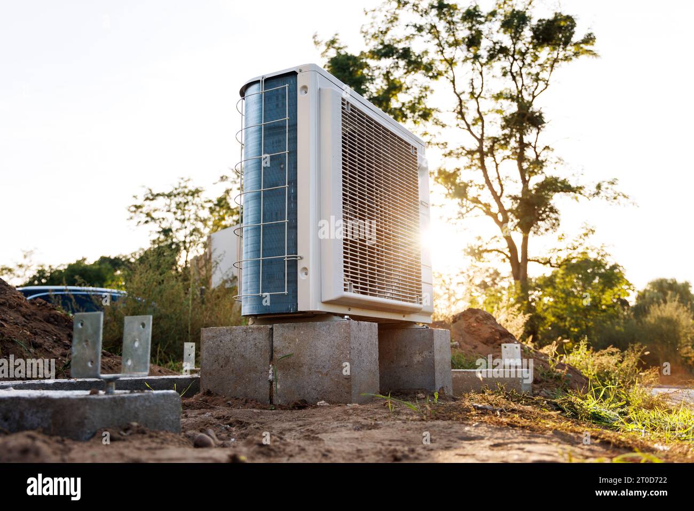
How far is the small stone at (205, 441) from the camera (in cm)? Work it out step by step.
Edge pixels: (193, 441), (214, 441)
True span ≈ 9.4 cm
Apparent span = 214 − 193 = 21 px
Focal length ≈ 570 px
Depth = focal length × true span / apparent span = 570 × 9.4 / 21 = 255.1 cm
